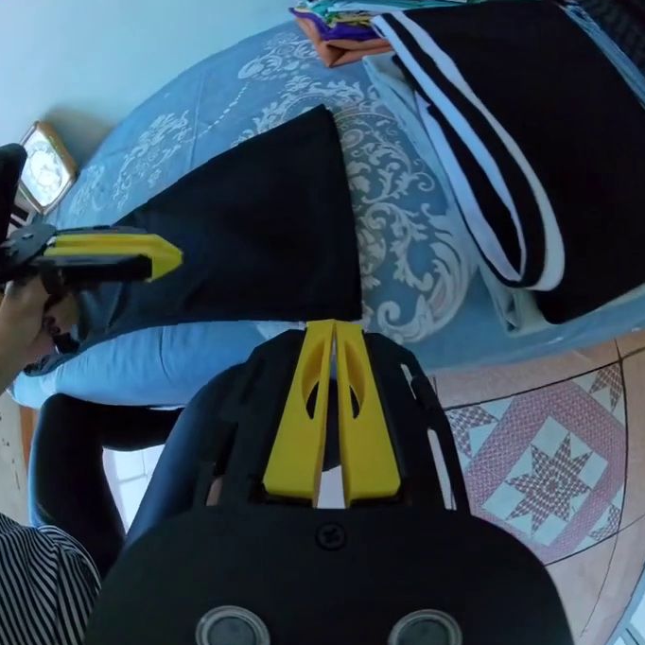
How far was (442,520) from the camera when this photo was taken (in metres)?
0.04

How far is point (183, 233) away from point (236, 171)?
0.14 m

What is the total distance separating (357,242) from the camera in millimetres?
309

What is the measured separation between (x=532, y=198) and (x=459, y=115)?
9.9 cm

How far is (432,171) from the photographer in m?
0.30

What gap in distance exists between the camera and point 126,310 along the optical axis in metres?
0.42

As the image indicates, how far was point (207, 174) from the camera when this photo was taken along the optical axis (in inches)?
16.82

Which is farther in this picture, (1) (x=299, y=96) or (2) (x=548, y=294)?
(1) (x=299, y=96)

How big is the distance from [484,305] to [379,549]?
0.28 metres

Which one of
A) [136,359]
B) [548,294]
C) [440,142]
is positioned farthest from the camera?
[136,359]

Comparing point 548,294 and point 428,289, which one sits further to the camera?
point 428,289

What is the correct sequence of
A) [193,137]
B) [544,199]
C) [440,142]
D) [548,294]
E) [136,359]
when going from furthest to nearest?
[193,137], [136,359], [440,142], [548,294], [544,199]

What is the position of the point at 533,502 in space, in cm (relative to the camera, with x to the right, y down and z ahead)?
(82.0, 69.7, 68.2)

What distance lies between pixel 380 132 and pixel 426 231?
0.20 m

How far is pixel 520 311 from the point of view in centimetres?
19.5

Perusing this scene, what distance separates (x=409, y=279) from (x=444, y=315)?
5.5cm

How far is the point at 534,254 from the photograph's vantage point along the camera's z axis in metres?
0.13

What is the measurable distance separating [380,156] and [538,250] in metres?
0.29

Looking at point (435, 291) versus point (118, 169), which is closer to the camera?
point (435, 291)

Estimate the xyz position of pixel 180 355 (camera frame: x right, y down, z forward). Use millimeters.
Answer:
(-213, 47, 366)

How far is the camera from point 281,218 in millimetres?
348

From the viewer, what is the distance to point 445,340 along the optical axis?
0.921ft

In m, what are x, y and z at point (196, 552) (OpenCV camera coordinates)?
(-0.026, 0.046, 0.038)
